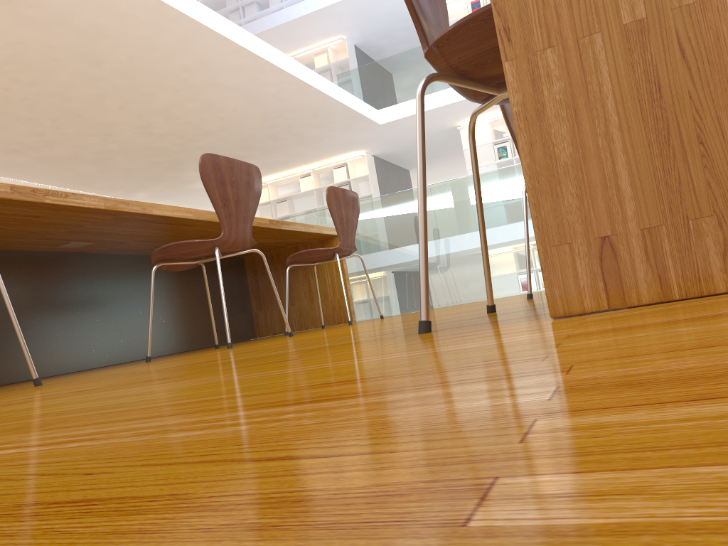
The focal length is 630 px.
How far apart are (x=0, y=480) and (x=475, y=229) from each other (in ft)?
12.2

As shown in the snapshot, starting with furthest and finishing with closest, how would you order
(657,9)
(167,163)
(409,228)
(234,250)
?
(167,163), (409,228), (234,250), (657,9)

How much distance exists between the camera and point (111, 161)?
925cm

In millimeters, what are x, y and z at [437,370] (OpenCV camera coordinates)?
(40, 53, 343)

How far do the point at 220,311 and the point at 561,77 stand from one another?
11.5 feet

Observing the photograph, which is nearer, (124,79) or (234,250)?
(234,250)

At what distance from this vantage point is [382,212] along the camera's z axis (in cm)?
403

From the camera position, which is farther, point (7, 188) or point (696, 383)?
point (7, 188)

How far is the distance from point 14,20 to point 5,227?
167 inches

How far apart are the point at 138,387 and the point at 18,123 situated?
8025 millimetres

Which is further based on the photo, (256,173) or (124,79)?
(124,79)

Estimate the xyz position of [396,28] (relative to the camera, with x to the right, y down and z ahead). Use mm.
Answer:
(553, -4177, 10784)

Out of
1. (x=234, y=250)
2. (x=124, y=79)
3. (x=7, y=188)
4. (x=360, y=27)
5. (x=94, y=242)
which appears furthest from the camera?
(x=360, y=27)

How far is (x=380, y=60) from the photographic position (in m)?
9.38

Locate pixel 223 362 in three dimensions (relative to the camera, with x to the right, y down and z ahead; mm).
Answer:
(-222, 141, 998)

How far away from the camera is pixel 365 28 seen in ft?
34.7

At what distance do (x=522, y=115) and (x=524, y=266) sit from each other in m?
3.20

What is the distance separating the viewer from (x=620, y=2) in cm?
60

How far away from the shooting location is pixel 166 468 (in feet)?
0.64

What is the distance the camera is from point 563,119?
0.62 metres

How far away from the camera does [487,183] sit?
12.5 ft

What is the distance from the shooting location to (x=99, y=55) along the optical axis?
6.34 m

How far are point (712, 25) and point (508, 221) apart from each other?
10.6 ft
